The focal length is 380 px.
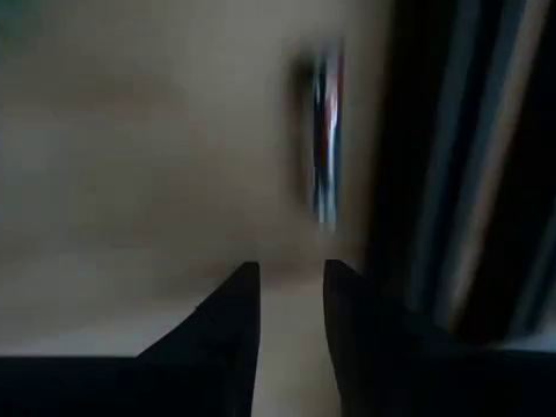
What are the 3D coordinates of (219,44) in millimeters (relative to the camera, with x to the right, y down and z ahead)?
(-14, -38, 86)

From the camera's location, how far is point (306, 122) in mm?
102

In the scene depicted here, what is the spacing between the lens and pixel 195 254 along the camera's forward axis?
0.105m

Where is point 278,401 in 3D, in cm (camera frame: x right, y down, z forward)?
(0.0, 7.4, 14.3)

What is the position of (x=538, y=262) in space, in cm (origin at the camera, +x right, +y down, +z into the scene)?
(9.0, 1.9, 13.8)

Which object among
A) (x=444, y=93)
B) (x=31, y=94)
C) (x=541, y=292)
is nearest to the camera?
(x=31, y=94)

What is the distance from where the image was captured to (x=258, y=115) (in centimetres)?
9.6

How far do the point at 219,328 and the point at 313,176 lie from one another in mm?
57

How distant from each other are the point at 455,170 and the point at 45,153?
0.105 m

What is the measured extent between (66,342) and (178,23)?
0.089 meters

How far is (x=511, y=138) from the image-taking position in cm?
12.5

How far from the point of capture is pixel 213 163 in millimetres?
97

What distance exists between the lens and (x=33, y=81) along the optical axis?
0.075 m

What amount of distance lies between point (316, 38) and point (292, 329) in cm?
9.2

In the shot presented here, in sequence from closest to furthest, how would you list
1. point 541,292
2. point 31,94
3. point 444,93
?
point 31,94, point 444,93, point 541,292

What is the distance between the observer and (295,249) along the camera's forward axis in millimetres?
118

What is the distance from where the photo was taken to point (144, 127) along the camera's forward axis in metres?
0.087

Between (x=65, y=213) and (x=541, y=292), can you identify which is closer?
(x=65, y=213)

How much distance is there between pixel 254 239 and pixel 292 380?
6.5cm

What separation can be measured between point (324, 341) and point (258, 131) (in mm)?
82

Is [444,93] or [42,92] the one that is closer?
[42,92]

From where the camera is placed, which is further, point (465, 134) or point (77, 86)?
point (465, 134)

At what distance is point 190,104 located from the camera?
3.50 inches
